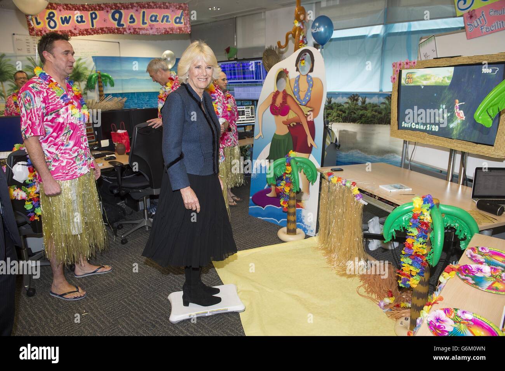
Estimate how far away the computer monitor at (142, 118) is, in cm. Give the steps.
Edges: (130, 118), (157, 113)
True span ~ 33.7 cm
Span in the image = sqrt((157 - 130)**2 + (118 - 113)**2) = 27 px
Focal length ~ 360 px
Depth = focal length * true span / span in the image = 360 * 33.7 / 27 = 449.3 cm
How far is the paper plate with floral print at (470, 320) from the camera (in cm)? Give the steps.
Edges: (428, 328), (499, 328)
True span ~ 22.5 cm
Span in the image = 499 - 428 = 71 px
Depth = focal length * true span / span in the image = 360 * 22.5 / 71 = 114.1 cm
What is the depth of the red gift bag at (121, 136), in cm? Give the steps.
Edges: (120, 122), (127, 153)
True span ~ 35.9 cm
Span in the image = sqrt((127 - 120)**2 + (153 - 122)**2) = 32 px
Depth = focal length * true span / span in the image = 360 * 35.9 / 32 = 403.9 cm
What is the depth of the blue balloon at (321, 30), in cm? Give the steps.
Edges: (322, 15), (322, 46)
True span ~ 38.0 cm
Span in the image = 46 - 15 = 31 px
Depth = focal length * true span / span in the image = 360 * 38.0 / 31 = 441.3 cm
